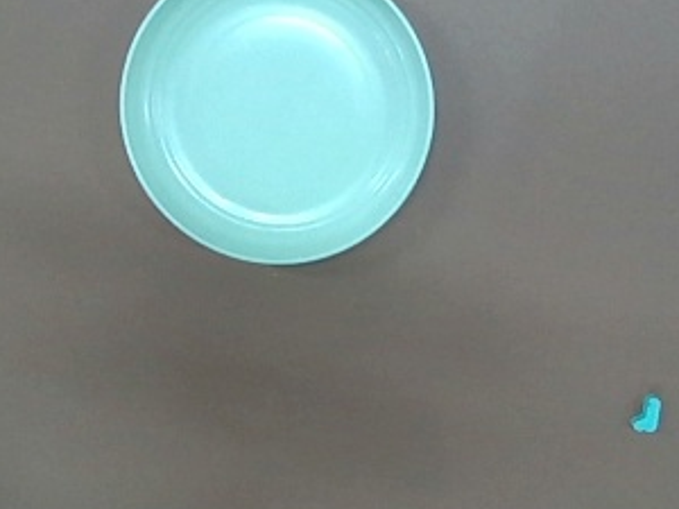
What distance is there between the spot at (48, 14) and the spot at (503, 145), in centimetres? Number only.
31
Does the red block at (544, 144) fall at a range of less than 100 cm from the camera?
no red block visible
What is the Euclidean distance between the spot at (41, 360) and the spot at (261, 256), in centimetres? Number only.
18
